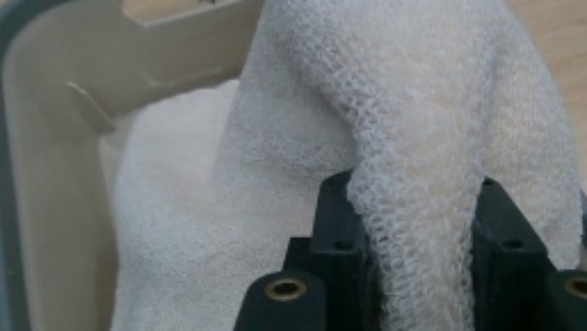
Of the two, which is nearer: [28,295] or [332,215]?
[332,215]

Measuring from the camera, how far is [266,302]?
69 millimetres

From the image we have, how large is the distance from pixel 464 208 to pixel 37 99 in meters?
0.219

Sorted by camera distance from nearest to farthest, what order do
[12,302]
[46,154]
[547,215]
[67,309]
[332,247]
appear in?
[332,247], [547,215], [12,302], [67,309], [46,154]

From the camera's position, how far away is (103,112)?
0.961 feet

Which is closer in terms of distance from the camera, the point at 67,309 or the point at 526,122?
the point at 526,122

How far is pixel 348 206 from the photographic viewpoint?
0.092 meters

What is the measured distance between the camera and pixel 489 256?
76 mm

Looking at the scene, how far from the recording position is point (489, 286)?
76mm

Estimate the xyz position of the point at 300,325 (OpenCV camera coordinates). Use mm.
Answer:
(1, 21, 63)

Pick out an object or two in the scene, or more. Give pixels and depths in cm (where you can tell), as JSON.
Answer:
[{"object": "white mesh cloth", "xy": [407, 138]}, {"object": "bin wall", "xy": [28, 138], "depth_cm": 22.4}]

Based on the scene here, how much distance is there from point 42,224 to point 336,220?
6.23 inches

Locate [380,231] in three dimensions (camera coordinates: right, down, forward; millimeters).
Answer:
(15, 12, 86)

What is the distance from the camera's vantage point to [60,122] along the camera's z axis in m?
0.259

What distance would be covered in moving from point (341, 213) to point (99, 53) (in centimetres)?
21.9

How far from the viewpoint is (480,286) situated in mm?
80

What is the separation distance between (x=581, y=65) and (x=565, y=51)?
14 millimetres

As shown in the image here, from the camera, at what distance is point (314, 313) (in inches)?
2.57
